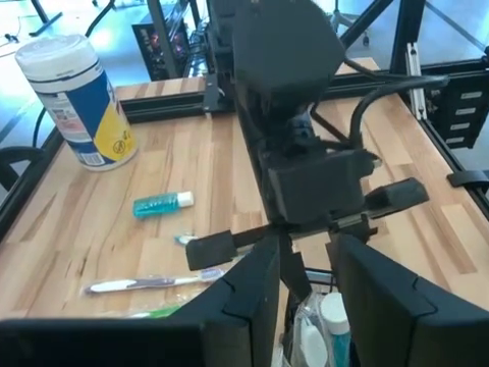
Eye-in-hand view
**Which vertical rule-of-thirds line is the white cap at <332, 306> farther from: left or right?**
Left

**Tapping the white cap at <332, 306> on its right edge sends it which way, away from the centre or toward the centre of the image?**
Toward the centre

